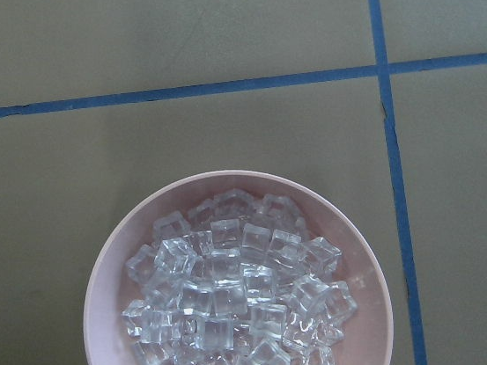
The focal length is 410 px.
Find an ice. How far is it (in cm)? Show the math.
Position in the image: (139, 266)
Edge pixels: (130, 277), (156, 251)
Apparent size = √((156 - 130)² + (277 - 251)²) = 37 px
Physical size ≈ 2.9 cm
Distance from the camera = focal length · physical size / apparent size = 410 · 2.9 / 37 = 32.1 cm
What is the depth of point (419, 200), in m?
0.360
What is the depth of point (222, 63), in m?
0.381
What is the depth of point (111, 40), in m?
0.390
